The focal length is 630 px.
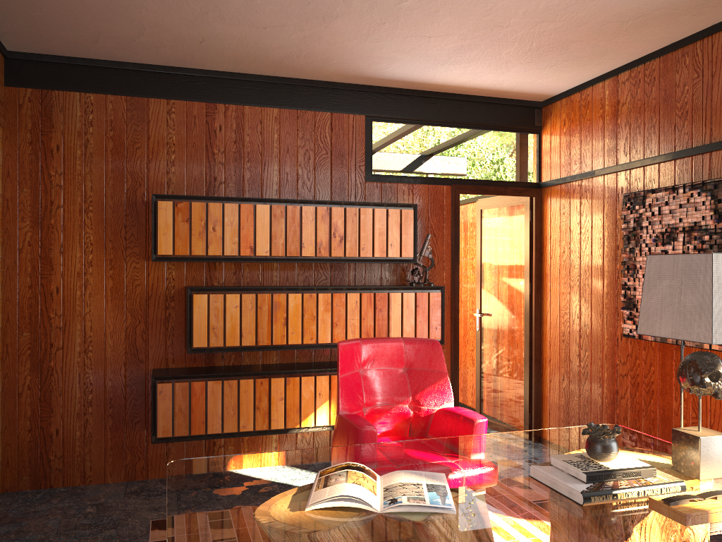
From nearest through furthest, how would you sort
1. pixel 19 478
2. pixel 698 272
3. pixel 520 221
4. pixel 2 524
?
pixel 698 272
pixel 2 524
pixel 19 478
pixel 520 221

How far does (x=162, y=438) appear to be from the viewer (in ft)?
12.0

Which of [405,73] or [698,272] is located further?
[405,73]

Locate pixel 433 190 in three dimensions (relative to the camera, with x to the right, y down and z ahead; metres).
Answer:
(0.52, -0.57, 4.46)

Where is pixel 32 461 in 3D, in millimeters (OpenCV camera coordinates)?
(-1944, 1130, 3703)

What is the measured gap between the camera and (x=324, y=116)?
422 centimetres

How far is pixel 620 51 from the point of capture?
3609 millimetres

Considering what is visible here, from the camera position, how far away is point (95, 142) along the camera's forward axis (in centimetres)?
380

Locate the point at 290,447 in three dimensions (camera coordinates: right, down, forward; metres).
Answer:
(-0.47, 1.17, 4.16)

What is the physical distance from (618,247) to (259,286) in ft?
7.38

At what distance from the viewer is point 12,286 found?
367 cm

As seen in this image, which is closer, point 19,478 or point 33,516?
point 33,516

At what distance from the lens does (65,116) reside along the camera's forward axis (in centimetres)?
375

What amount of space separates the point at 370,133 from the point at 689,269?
107 inches

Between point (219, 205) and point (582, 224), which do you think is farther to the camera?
point (582, 224)

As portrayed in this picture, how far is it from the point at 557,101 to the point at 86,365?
365 cm

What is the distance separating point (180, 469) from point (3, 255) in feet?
7.45

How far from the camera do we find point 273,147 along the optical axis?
4119 mm

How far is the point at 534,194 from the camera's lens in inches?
185

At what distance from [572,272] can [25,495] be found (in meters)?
3.73

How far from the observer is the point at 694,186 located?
10.8 ft

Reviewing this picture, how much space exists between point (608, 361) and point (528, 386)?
89cm

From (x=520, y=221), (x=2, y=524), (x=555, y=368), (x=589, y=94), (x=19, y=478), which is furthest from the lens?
(x=520, y=221)
